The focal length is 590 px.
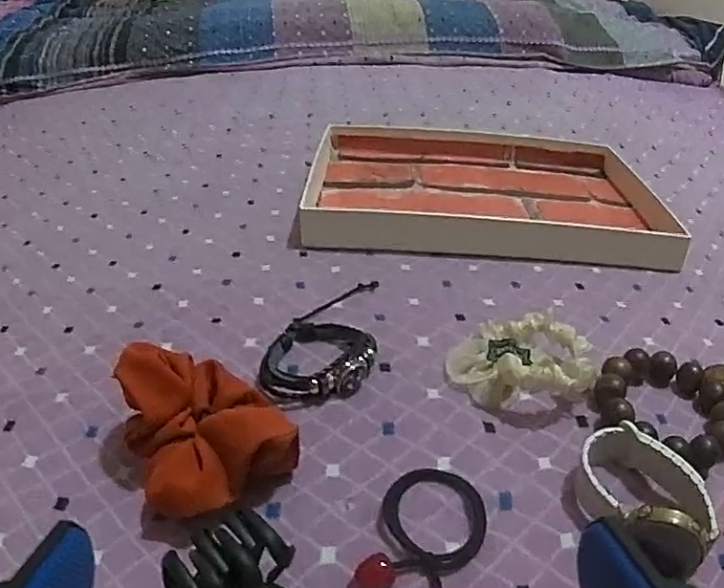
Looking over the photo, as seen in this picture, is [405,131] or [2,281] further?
[405,131]

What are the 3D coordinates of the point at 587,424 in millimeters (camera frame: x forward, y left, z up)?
(300, -124, -69)

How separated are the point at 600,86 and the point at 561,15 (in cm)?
30.2

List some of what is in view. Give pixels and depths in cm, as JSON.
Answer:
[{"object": "orange scrunchie", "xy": [203, 439], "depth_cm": 24.2}, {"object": "shallow tray", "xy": [657, 248], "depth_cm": 45.4}, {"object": "long striped pillow", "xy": [294, 28], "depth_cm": 117.8}]

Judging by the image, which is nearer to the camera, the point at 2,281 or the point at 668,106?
the point at 2,281

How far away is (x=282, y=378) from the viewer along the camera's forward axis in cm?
31.3

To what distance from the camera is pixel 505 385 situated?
0.315 meters

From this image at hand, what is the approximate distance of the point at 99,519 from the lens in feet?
0.790

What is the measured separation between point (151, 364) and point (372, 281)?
0.206 meters

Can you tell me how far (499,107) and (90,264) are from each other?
0.691m

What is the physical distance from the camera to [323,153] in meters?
0.603

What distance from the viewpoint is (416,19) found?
1203mm

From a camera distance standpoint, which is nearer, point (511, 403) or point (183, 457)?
point (183, 457)

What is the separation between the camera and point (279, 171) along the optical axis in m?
0.622

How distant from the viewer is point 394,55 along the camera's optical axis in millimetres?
1193

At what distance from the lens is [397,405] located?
0.313m

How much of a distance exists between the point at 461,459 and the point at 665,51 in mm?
1415

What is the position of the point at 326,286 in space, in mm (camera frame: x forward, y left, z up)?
(425, 25, 6)
